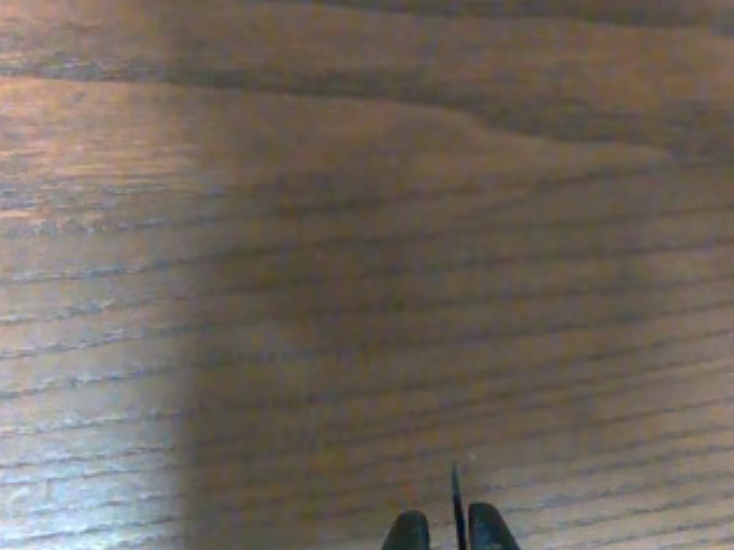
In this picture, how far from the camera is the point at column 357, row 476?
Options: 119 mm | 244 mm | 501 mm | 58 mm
119 mm
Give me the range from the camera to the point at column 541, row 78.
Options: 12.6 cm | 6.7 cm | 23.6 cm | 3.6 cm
12.6 cm
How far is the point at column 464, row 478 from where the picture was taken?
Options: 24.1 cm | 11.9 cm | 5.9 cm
11.9 cm
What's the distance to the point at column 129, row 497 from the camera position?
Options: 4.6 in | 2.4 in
4.6 in
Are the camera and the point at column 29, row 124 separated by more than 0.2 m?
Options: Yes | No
No
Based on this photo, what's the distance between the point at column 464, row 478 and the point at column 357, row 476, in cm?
1.7 cm
